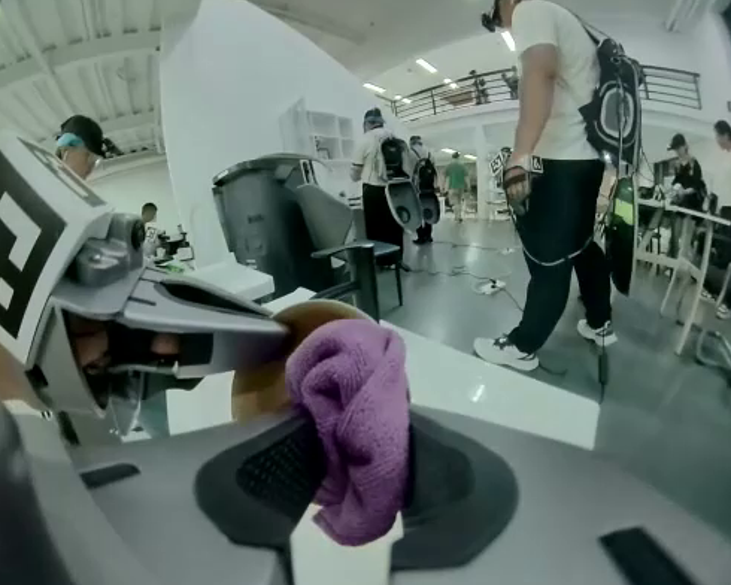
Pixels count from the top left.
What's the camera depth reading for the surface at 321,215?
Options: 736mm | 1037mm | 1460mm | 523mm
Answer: 1037mm
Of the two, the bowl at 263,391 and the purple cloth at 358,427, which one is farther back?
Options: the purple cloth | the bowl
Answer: the bowl
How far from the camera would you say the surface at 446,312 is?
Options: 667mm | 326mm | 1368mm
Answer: 1368mm
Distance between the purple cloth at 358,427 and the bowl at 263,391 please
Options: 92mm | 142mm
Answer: 92mm
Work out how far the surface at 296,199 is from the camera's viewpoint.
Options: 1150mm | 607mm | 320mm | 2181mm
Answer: 1150mm
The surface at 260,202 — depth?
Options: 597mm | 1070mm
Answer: 1070mm
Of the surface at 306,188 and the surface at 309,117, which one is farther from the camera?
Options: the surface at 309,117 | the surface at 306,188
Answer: the surface at 309,117
